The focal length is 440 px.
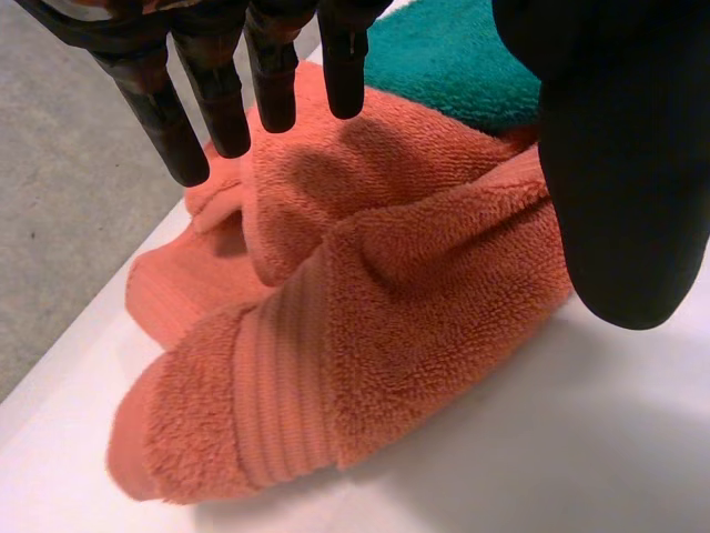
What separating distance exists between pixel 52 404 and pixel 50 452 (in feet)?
0.254

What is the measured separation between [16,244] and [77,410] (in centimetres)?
27.8

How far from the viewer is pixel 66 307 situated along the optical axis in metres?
0.552

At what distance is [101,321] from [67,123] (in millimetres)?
255

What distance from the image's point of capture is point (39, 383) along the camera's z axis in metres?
0.460

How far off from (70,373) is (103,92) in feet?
1.157

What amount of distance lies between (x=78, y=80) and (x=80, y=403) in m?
0.399

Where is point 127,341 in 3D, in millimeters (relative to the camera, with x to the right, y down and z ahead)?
(-208, 65, 394)

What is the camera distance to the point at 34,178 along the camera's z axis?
0.516 m

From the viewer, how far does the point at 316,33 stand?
0.711 metres

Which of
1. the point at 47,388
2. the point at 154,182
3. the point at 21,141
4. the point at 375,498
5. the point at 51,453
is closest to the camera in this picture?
the point at 375,498

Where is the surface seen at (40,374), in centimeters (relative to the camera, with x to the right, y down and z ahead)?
(-35.1, 11.6, 48.0)

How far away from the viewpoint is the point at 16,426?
0.411 metres

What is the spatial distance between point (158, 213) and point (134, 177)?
0.183 feet

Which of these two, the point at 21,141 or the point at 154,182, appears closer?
the point at 21,141

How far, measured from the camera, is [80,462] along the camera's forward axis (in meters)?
0.302

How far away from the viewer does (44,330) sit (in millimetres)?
542

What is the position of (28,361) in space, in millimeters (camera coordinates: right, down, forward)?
(-407, 113, 536)

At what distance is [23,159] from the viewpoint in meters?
0.508

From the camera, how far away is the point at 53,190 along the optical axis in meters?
0.529

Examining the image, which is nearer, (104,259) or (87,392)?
(87,392)

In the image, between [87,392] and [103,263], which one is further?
[103,263]

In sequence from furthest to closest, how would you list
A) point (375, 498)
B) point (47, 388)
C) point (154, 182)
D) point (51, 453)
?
point (154, 182), point (47, 388), point (51, 453), point (375, 498)
